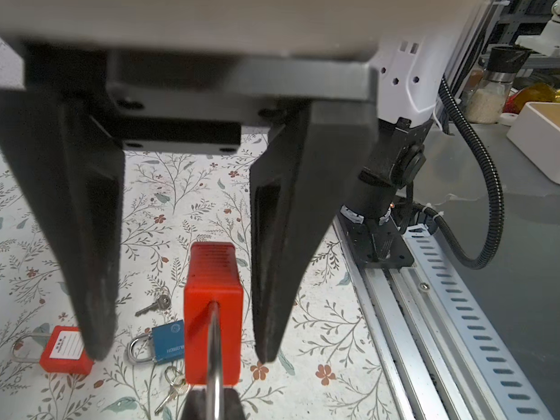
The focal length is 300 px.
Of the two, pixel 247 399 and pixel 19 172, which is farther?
pixel 247 399

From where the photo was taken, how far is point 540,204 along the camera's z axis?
0.569m

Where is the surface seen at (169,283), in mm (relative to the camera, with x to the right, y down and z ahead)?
(-137, 84, 350)

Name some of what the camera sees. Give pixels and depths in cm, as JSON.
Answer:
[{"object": "shackle", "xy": [215, 363], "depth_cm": 8.3}]

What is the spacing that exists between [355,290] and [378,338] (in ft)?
0.197

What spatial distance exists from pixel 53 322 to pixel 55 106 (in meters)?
0.329

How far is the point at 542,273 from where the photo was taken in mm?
454

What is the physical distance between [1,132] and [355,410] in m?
0.320

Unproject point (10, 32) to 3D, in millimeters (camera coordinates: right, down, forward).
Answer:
(-59, -37, 58)

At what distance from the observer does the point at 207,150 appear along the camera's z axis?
0.131m

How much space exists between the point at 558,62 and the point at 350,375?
1.193 meters

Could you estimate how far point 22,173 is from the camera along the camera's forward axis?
0.066 m

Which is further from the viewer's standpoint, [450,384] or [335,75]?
[450,384]

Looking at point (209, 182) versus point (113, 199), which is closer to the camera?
point (113, 199)

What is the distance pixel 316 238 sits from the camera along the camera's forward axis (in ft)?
0.300

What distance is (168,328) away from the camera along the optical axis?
0.294 meters

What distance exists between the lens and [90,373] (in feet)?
0.845

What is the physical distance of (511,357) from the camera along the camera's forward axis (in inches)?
13.94
